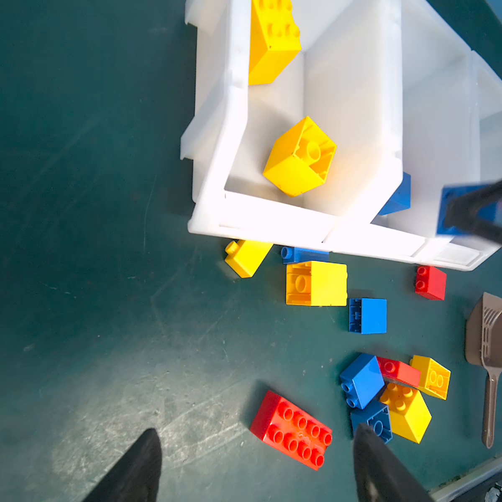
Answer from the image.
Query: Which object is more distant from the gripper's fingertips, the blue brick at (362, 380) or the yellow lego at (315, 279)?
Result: the blue brick
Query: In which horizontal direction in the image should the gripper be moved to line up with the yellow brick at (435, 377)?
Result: right
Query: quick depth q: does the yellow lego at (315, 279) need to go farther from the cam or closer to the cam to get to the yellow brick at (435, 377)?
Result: farther
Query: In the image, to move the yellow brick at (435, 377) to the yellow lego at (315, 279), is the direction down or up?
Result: up
